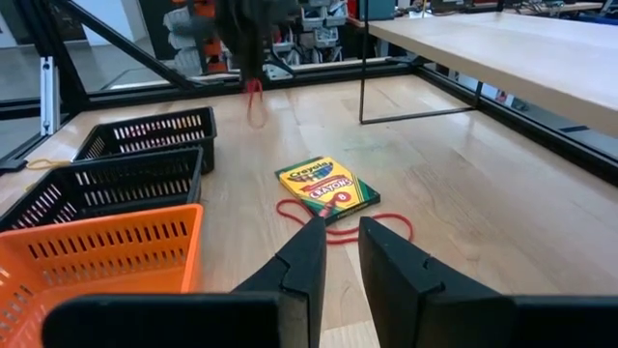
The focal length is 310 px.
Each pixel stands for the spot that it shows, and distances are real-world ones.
Compute the norm of the vector from the point at 595,288 to the point at 353,182. Roughly is fine. Reply in plain English.
Answer: Straight line: 8 in.
Checking: how far is the point at 400,203 from the point at 109,258? Roughly is fine. Reply in plain English.
Answer: Around 11 in, point to point.
Is it the point at 400,203 or the point at 110,280 that's farther from the camera? Reply in plain English.
Answer: I think the point at 400,203.
I'm trying to figure out if the point at 482,159 or the point at 109,258 is closer to the camera. Which? Reply in plain English.
Answer: That's the point at 109,258.
